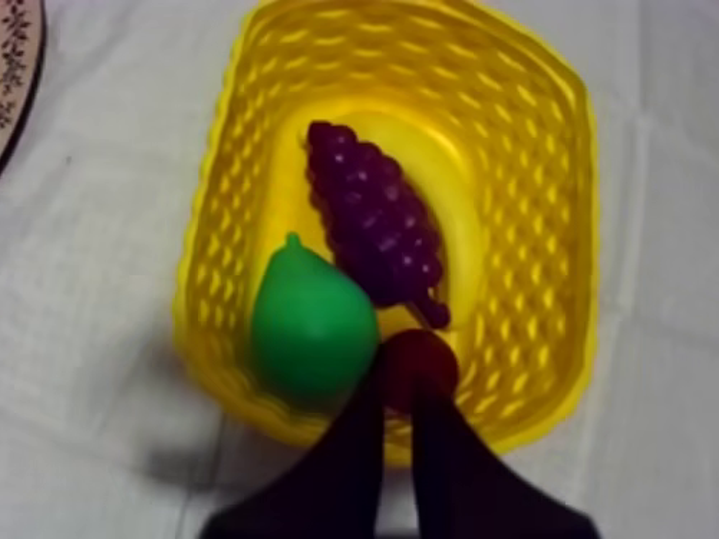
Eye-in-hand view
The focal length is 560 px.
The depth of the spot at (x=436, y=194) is 316 mm.
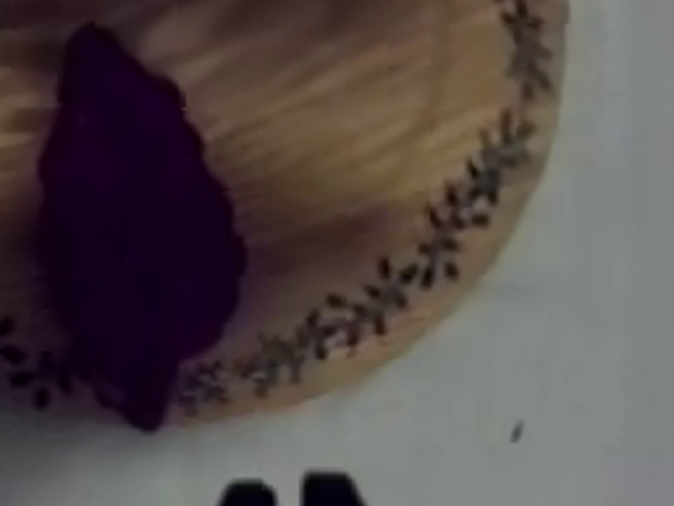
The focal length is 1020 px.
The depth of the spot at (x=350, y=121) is 365 mm.
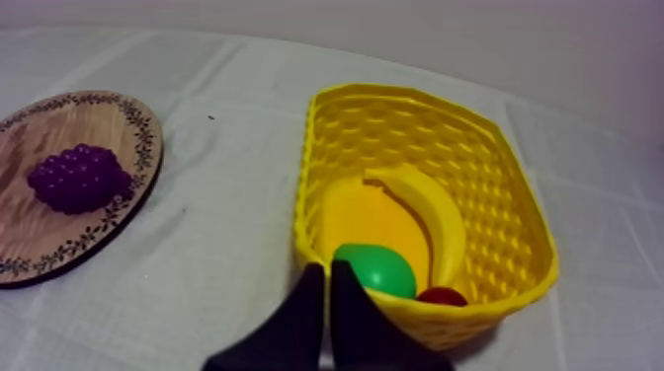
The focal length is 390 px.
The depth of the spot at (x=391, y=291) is 247 mm.
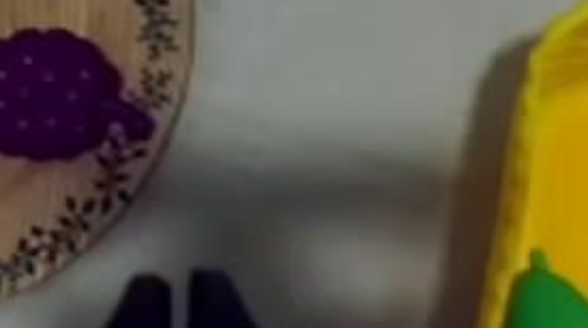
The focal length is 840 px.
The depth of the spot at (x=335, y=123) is 409 mm.
